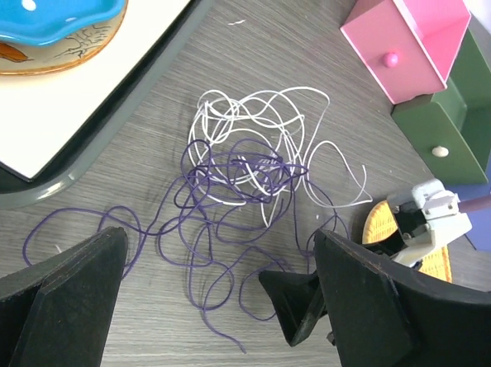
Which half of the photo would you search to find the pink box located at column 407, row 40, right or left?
right
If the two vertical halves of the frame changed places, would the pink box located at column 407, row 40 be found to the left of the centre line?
yes
